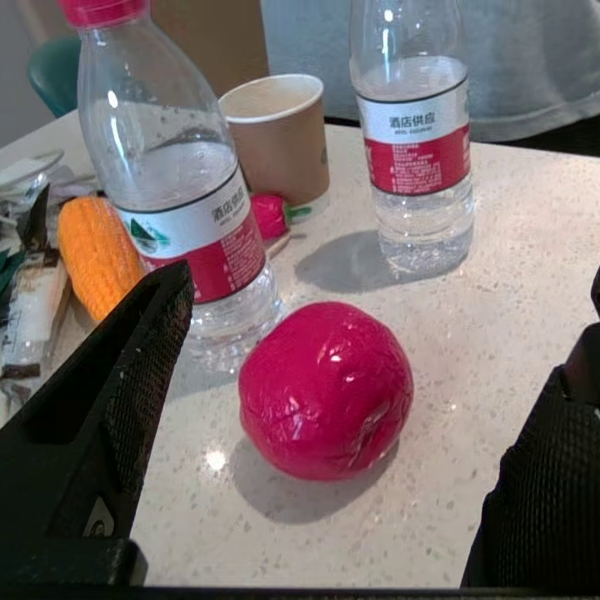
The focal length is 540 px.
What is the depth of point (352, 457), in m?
0.232
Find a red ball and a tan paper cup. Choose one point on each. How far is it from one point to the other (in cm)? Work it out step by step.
Red ball: pixel (325, 391), depth ≈ 22.2 cm
Tan paper cup: pixel (279, 133), depth ≈ 38.3 cm
Offset across the image ≈ 16.2 cm
Depth offset = 38.3 - 22.2 = 16.1 cm
Straight-line distance = √(offset across the image² + depth offset²) = √(16.2² + 16.1²) = 22.8 cm
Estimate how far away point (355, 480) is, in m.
0.260
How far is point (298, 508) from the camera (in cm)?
25.4
